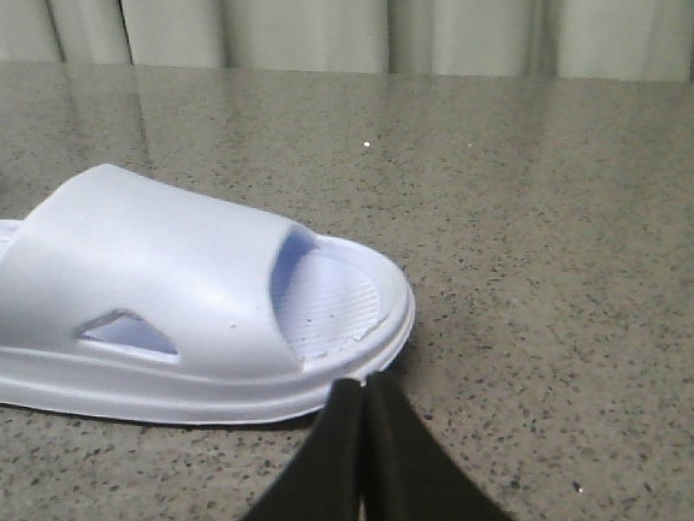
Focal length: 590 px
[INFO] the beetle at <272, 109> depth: not found
[INFO] depth to the spot at <314, 246>: 9.7 inches
[INFO] farthest of the spot at <41, 373> and the spot at <614, 75>: the spot at <614, 75>
